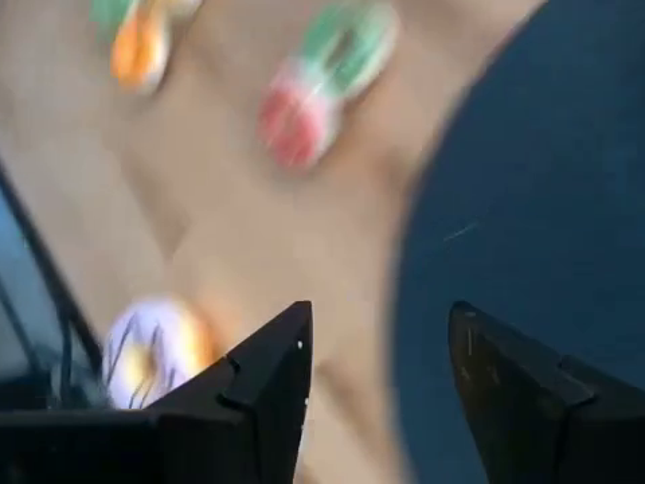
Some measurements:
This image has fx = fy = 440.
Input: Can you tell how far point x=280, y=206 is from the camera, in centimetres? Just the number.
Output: 25.8
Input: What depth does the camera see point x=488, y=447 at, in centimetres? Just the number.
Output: 8.2
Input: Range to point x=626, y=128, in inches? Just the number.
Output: 6.7
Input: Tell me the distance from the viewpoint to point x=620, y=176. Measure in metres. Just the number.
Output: 0.172
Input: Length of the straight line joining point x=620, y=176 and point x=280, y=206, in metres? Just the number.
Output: 0.170
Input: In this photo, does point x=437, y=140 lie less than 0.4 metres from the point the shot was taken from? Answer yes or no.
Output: Yes
